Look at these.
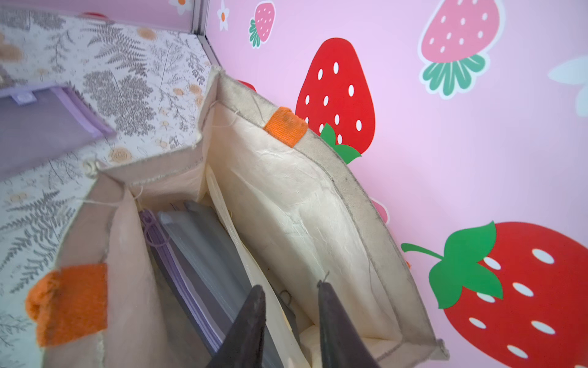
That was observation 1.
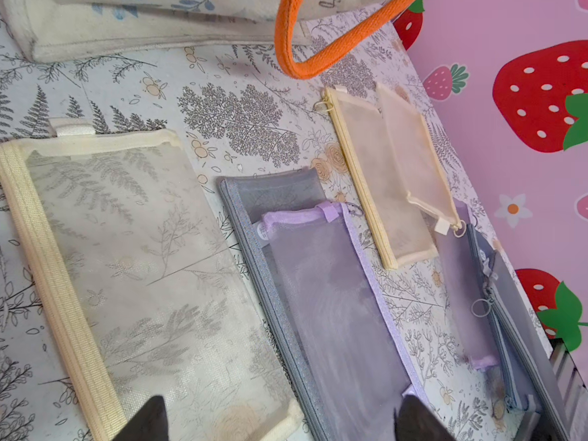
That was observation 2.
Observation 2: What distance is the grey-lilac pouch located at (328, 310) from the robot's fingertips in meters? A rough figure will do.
It measures 0.20 m.

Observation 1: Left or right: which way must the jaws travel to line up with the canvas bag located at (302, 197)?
Pretty sure it's right.

